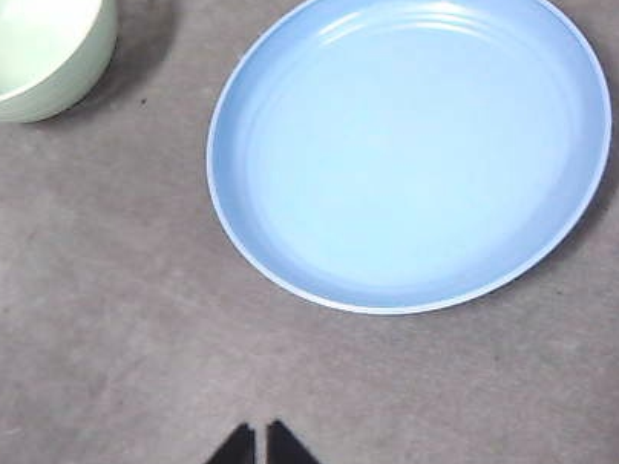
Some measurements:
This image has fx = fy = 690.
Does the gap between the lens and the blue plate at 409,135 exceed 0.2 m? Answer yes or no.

Yes

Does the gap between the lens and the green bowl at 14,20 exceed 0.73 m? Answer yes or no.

No

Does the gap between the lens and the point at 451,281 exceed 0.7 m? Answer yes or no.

No

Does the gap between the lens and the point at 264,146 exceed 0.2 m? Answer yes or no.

Yes

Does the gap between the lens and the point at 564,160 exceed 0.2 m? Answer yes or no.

Yes

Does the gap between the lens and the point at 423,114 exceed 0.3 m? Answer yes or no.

Yes

